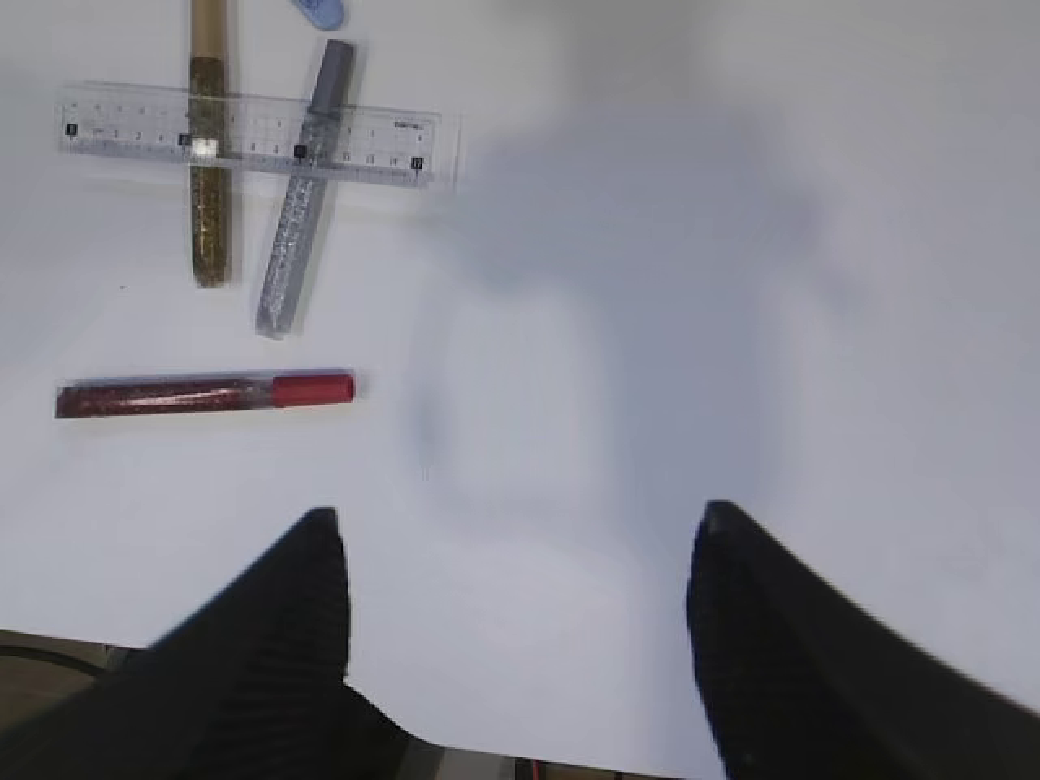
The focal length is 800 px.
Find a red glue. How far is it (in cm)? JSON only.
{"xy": [203, 395], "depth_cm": 34.8}
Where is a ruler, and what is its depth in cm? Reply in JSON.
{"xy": [246, 134], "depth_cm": 35.1}
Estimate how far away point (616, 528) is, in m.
0.351
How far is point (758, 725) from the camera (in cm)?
9.3
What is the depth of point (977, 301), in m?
0.341
